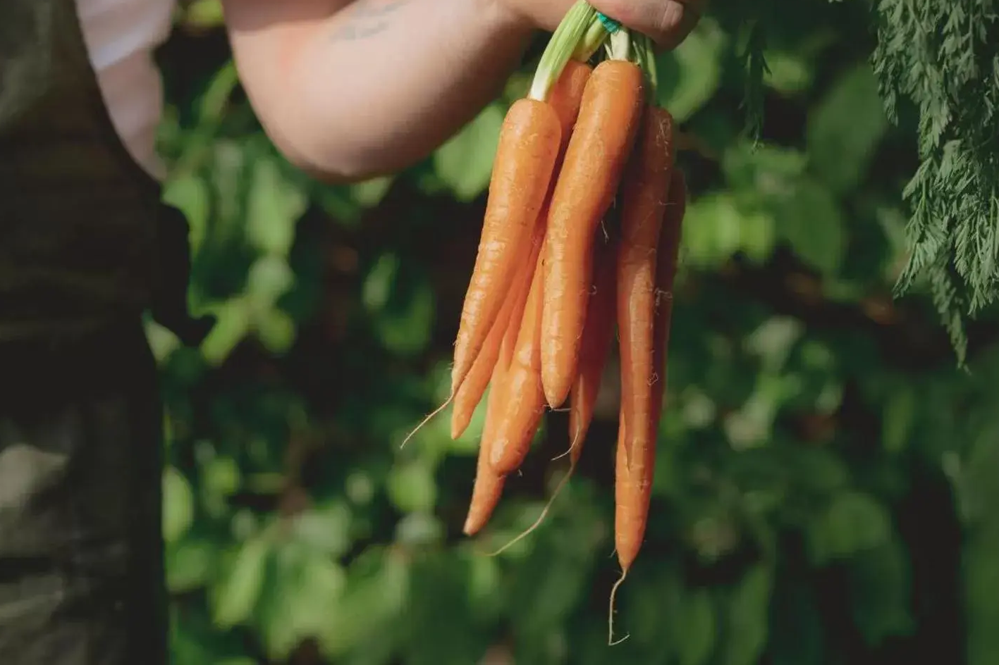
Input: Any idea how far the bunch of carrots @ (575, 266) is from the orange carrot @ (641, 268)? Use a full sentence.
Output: Taking depth into account, the bunch of carrots @ (575, 266) and the orange carrot @ (641, 268) are 1.2 inches apart.
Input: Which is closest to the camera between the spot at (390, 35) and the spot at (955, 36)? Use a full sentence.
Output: Between the spot at (390, 35) and the spot at (955, 36), the one closer to the camera is the spot at (955, 36).
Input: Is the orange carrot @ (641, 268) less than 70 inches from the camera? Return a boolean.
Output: true
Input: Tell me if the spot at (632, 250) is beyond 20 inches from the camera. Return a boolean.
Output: true
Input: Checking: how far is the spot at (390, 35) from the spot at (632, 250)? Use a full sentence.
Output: The real-world distance between the spot at (390, 35) and the spot at (632, 250) is approximately 5.5 inches.
